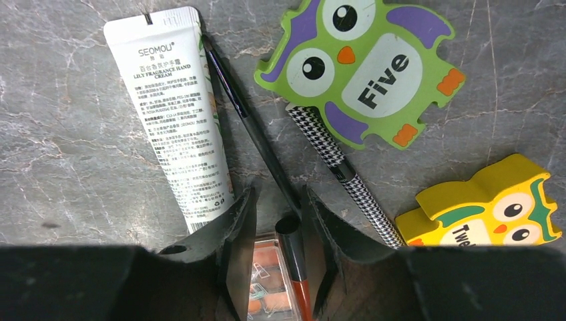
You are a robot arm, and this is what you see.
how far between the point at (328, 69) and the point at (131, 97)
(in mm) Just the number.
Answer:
81
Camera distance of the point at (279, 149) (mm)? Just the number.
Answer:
140
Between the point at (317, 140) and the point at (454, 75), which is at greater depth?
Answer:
point at (317, 140)
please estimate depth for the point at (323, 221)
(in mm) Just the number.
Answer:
97
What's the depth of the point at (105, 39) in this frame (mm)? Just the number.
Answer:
114
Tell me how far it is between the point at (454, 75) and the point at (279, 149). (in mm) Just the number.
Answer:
77
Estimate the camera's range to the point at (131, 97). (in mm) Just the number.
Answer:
119
